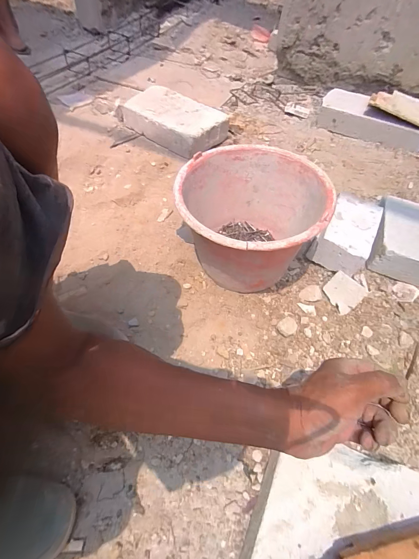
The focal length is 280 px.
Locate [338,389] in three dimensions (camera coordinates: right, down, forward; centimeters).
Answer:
(11.6, 9.9, 25.2)

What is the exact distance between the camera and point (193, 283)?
0.623 m

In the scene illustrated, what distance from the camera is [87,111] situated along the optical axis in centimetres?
104.9

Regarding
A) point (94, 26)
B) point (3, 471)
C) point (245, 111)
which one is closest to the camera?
point (3, 471)

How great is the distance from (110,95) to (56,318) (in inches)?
46.79

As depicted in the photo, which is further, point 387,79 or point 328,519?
point 387,79

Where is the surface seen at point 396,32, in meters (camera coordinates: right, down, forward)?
(0.605, -0.799, 0.911)

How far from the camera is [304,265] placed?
65.0cm

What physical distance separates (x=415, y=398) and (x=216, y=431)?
1.430 feet

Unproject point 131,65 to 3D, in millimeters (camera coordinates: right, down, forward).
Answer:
(-370, -1018, 1340)

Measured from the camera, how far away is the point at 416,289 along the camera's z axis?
2.057 feet

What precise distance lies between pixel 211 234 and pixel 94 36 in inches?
61.51

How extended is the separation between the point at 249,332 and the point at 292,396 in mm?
295

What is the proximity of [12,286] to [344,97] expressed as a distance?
1269mm

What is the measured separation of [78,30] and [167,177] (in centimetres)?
122.2

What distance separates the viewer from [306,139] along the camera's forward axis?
0.978 m

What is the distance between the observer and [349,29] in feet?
3.158

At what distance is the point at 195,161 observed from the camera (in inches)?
21.33

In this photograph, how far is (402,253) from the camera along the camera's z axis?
0.589m

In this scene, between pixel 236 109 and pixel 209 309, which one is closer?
pixel 209 309

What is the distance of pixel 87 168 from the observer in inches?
32.09

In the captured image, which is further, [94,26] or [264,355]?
[94,26]

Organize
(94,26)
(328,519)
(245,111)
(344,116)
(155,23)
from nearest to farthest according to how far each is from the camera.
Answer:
(328,519), (344,116), (245,111), (94,26), (155,23)
